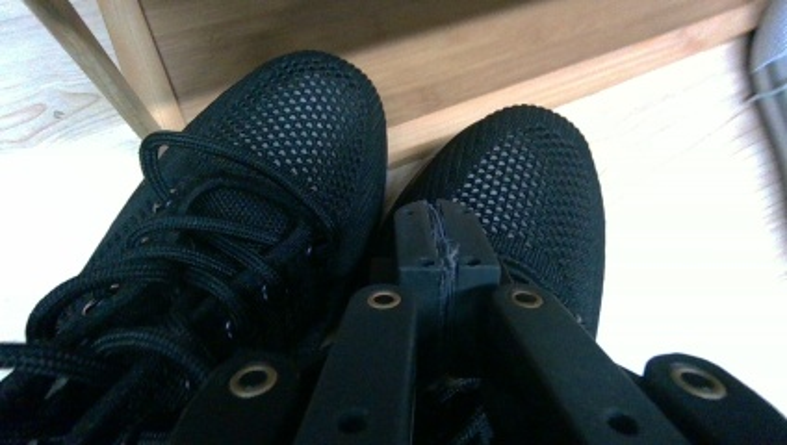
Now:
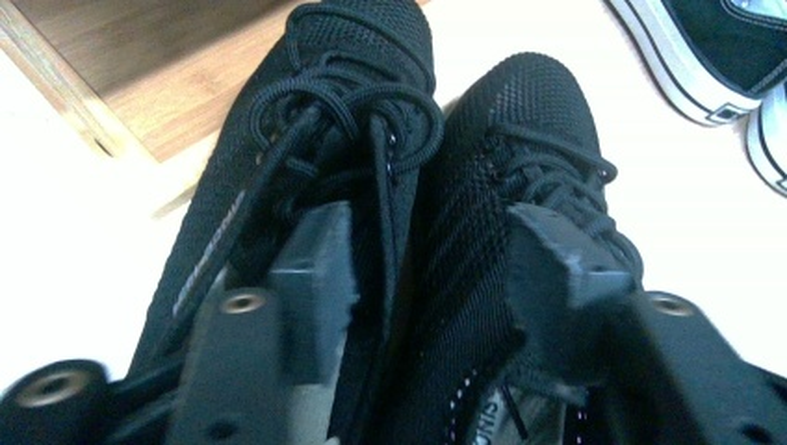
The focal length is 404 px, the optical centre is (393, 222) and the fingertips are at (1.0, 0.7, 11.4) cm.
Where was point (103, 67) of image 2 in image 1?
[192, 69]
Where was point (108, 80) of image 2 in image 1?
[192, 85]
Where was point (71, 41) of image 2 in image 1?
[172, 36]
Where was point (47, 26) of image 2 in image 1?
[156, 16]
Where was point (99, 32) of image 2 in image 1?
[199, 32]
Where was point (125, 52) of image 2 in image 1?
[216, 59]
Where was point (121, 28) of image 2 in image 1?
[223, 32]
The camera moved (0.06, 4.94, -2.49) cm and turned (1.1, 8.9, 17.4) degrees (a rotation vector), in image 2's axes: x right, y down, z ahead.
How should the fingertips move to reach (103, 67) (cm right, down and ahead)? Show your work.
In image 1: (192, 69)
Lens distortion: small
Without the rotation = (192, 69) rotated by (-1.1, -8.9, -17.4) degrees = (68, 146)
Disparity in y = 146 − 67 = 79 px
Pixels from centre = 146 − 222 = -76 px
Depth = (focal length × move down − pixels from centre × move ahead) / disparity = (404 × 4.94 − (-76) × (-2.49)) / 79 = (1995.76 − 189.24) / 79 = 1806.52 / 79 = 22.9 cm
Right of the camera ≈ -16.7 cm
Down from the camera ≈ -8.9 cm
From the fingertips = (right, down, depth) − fingertips = (-16.7, -8.9, 22.9) − (1.0, 0.7, 11.4) = (-17.7, -9.6, 11.5) cm
Between the fingers? no
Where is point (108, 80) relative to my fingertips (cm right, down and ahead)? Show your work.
In image 1: (192, 85)
Lens distortion: small
Without the rotation = (192, 85) rotated by (-1.1, -8.9, -17.4) degrees = (73, 162)
Disparity in y = 162 − 80 = 82 px
Pixels from centre = 162 − 222 = -60 px
Depth = (focal length × move down − pixels from centre × move ahead) / disparity = (404 × 4.94 − (-60) × (-2.49)) / 82 = (1995.76 − 149.4) / 82 = 1846.36 / 82 = 22.5 cm
Right of the camera ≈ -16.0 cm
Down from the camera ≈ -8.1 cm
From the fingertips = (right, down, depth) − fingertips = (-16.0, -8.1, 22.5) − (1.0, 0.7, 11.4) = (-17.0, -8.8, 11.1) cm
Between the fingers? no
